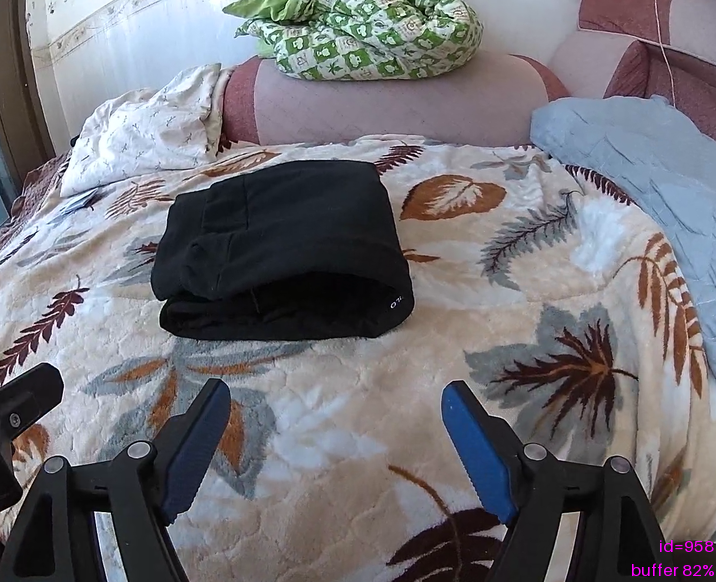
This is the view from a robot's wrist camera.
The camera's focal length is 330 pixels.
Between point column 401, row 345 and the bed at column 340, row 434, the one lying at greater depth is point column 401, row 345.
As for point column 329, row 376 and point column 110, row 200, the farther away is point column 110, row 200.
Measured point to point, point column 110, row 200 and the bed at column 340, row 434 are 57 cm apart.
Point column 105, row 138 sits 48 cm from the camera.
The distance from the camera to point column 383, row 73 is 50 cm.
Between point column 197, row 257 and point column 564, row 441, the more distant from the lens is point column 197, row 257.
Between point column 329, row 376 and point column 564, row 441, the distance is 15 cm.
